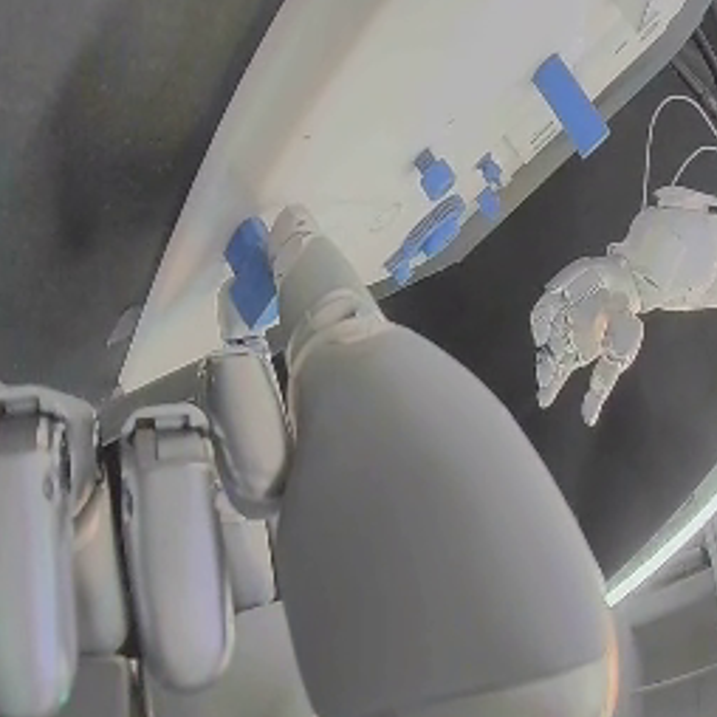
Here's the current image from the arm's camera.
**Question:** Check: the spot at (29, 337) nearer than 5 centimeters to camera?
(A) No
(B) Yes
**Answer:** (A) No

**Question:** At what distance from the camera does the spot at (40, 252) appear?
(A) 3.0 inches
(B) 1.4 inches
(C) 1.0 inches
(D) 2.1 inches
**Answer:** (A) 3.0 inches

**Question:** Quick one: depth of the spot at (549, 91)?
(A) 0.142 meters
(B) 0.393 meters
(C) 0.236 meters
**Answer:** (A) 0.142 meters

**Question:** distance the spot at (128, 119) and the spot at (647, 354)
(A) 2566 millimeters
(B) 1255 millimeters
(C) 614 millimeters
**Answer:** (B) 1255 millimeters

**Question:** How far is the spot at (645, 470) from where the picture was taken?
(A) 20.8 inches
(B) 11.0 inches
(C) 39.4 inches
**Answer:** (C) 39.4 inches

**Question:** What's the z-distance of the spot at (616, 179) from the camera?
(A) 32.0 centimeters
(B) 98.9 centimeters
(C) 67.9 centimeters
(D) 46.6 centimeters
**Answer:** (C) 67.9 centimeters

